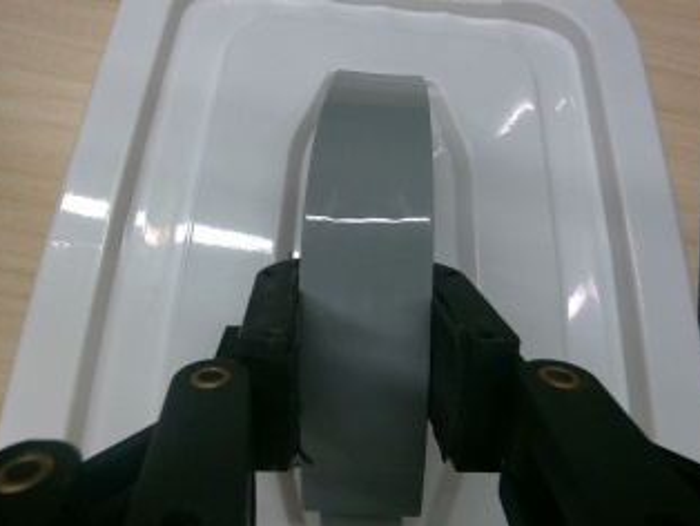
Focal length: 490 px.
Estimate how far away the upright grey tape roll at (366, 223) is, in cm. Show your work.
Real size ≈ 2.2 cm
Opposite edges: (302, 303), (431, 303)
Apparent size = 431 − 302 = 129 px
Distance = focal length × real size ÷ apparent size = 490 × 2.2 ÷ 129 = 8.4 cm
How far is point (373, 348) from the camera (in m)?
0.08
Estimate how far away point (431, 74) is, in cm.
16.7
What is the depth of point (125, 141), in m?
0.15
